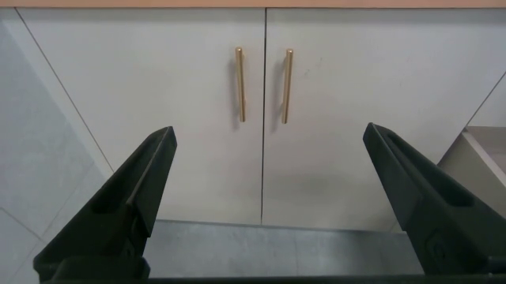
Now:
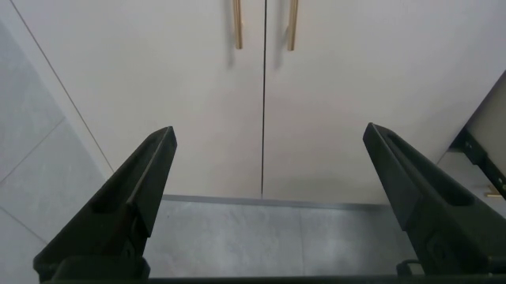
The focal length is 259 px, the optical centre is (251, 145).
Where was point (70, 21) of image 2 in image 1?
[105, 96]
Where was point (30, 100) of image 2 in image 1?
[68, 153]
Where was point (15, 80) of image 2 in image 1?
[57, 139]
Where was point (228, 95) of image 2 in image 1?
[233, 149]
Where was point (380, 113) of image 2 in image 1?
[362, 162]
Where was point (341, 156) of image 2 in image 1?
[330, 193]
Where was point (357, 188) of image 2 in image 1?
[345, 217]
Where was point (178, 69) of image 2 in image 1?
[191, 130]
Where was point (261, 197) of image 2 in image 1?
[260, 223]
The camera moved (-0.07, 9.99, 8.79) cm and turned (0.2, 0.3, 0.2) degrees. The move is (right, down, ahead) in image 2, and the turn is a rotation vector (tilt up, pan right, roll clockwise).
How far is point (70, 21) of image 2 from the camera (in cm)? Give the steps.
Match in image 1: (105, 96)
Lens distortion: small
Corrected for the turn = (105, 96) rotated by (-0.2, -0.3, -0.2) degrees = (103, 97)
Parallax in y = 97 − 21 = 76 px
Pixels from centre = 97 − 145 = -48 px
Depth = (focal length × move down − pixels from centre × move ahead) / parallax = (259 × 9.99 − (-48) × 8.79) / 76 = (2587.41 − (-421.92)) / 76 = 3009.33 / 76 = 39.6 cm
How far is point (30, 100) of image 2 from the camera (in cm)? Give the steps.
Match in image 1: (68, 153)
Lens distortion: small
Corrected for the turn = (68, 153) rotated by (-0.2, -0.3, -0.2) degrees = (66, 155)
Parallax in y = 155 − 100 = 55 px
Pixels from centre = 155 − 145 = 10 px
Depth = (focal length × move down − pixels from centre × move ahead) / parallax = (259 × 9.99 − 10 × 8.79) / 55 = (2587.41 − 87.9) / 55 = 2499.51 / 55 = 45.4 cm
